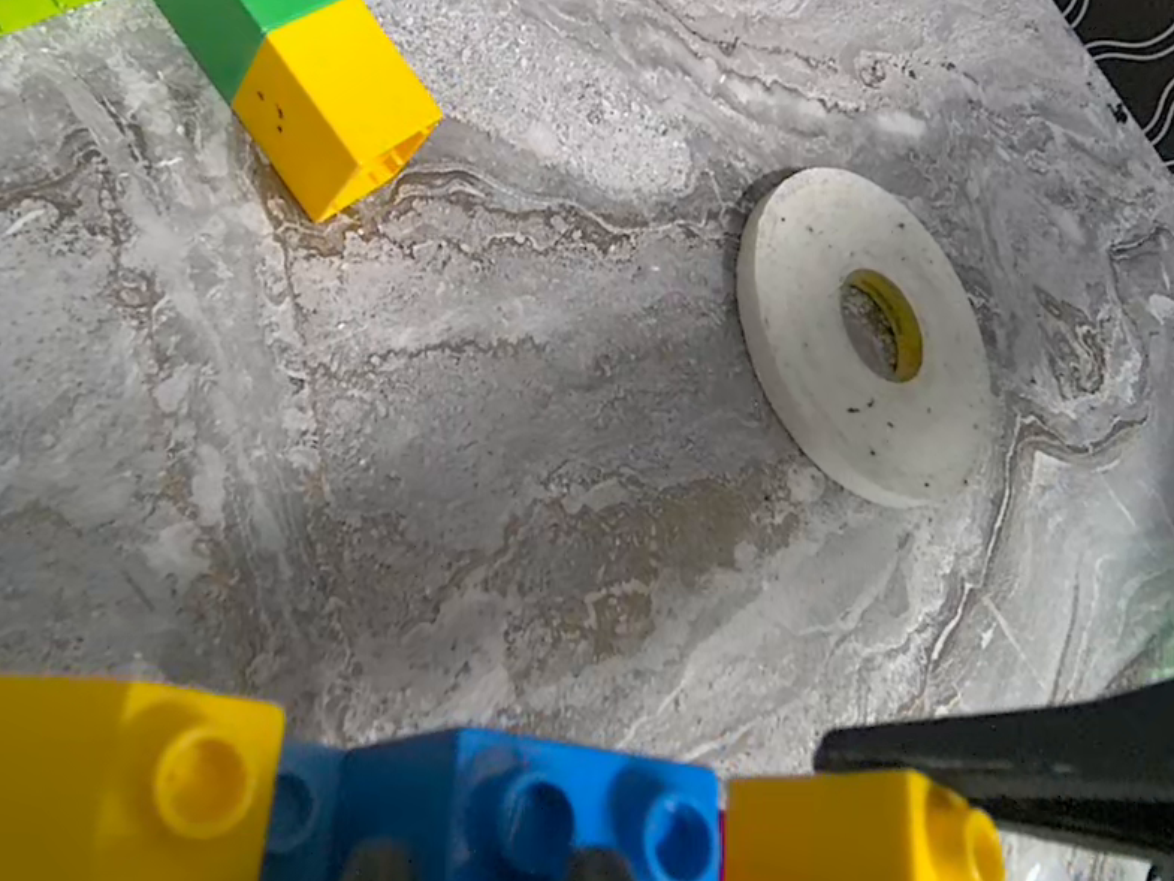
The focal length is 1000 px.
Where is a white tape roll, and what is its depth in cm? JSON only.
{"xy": [898, 431], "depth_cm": 35.0}
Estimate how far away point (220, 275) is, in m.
0.252
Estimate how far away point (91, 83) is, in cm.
25.2
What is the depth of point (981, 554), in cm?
36.5
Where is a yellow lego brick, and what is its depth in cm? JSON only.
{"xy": [80, 854], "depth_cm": 9.1}
